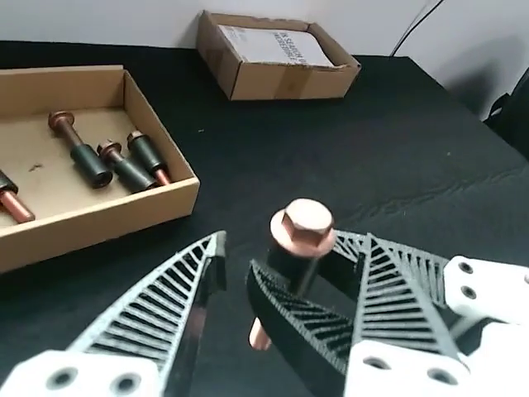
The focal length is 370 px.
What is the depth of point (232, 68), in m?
0.49
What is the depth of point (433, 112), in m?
0.68
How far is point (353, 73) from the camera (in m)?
0.58
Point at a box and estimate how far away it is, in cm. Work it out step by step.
Position in the image: (281, 78)
Opposite edges: (200, 53), (359, 69)
Span in pixels = sqrt((359 - 200)^2 + (69 - 53)^2) = 160 px
True span ≈ 24.3 cm
Distance = focal length * true span / span in pixels = 370 * 24.3 / 160 = 56.2 cm
